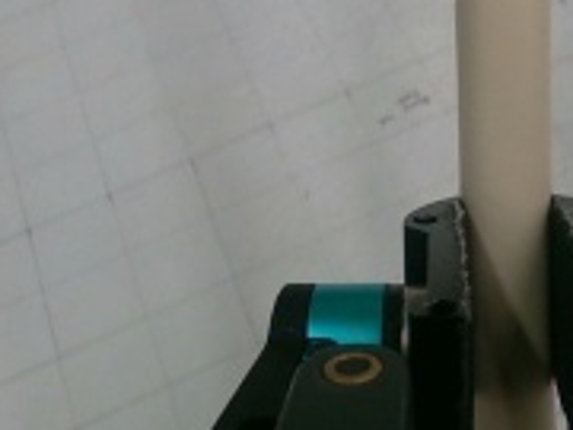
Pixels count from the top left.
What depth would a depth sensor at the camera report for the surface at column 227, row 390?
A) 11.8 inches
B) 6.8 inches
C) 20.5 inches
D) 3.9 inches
B)
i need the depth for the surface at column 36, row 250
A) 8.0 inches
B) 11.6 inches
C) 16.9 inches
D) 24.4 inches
A)
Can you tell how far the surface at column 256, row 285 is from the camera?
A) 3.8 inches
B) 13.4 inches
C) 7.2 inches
C)
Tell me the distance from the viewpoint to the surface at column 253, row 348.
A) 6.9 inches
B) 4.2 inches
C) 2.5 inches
A)
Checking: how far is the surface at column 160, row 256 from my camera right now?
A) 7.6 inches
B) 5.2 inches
A)
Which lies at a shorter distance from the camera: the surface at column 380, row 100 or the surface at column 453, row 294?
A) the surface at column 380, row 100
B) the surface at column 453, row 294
B)
